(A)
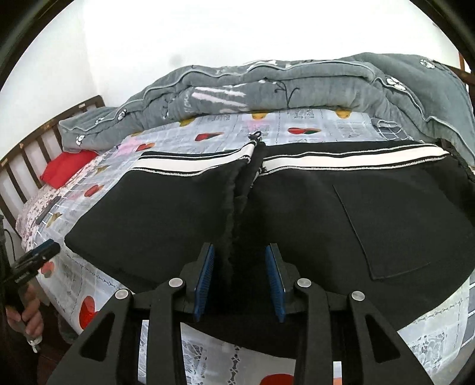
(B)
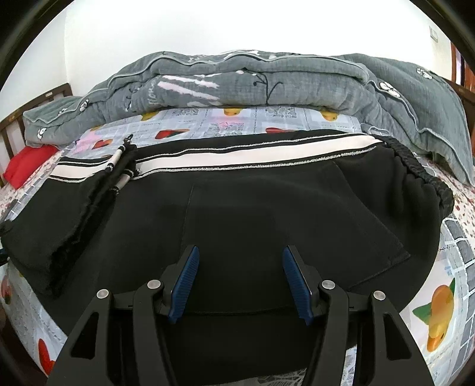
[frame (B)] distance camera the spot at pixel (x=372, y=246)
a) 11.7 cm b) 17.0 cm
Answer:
a
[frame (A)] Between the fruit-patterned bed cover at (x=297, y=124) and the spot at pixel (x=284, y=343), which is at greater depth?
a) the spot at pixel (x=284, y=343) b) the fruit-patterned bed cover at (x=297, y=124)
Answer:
b
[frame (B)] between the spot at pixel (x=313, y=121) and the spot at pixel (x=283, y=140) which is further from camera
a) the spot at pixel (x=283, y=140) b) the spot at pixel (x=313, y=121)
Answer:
b
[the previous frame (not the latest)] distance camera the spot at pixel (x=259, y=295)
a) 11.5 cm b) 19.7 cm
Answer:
a
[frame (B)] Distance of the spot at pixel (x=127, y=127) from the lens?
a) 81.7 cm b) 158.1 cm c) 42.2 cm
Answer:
c
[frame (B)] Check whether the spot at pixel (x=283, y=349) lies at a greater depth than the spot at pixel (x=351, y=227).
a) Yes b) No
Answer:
b
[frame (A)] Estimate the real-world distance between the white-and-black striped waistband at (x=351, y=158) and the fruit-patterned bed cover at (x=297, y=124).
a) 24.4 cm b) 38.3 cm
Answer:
a
